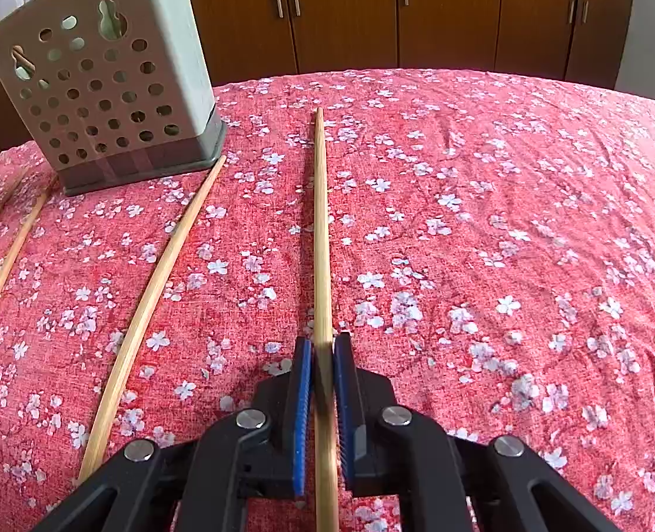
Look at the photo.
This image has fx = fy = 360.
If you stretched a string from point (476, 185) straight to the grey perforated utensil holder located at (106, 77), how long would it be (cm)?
21 centimetres
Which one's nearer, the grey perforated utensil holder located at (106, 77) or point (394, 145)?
the grey perforated utensil holder located at (106, 77)
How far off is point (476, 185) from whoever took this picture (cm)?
18 centimetres
